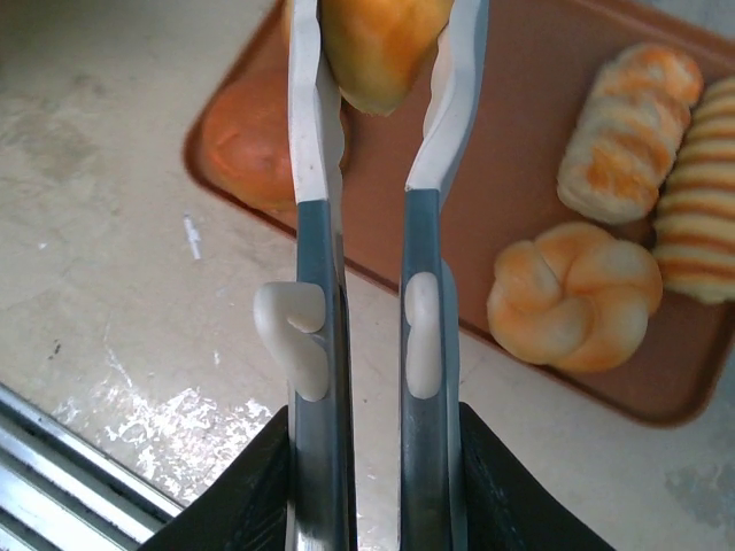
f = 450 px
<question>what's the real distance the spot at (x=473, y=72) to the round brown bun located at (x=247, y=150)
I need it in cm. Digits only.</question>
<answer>20.4</answer>
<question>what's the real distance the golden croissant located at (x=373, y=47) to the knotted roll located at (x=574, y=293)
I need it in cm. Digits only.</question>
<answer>20.4</answer>
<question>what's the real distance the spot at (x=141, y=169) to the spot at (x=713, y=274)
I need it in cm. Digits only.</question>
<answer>37.9</answer>
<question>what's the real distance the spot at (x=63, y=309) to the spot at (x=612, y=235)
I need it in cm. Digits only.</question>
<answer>37.7</answer>
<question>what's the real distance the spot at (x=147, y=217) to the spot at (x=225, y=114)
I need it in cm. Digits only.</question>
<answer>9.9</answer>
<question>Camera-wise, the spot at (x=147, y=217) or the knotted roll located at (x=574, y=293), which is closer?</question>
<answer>knotted roll located at (x=574, y=293)</answer>
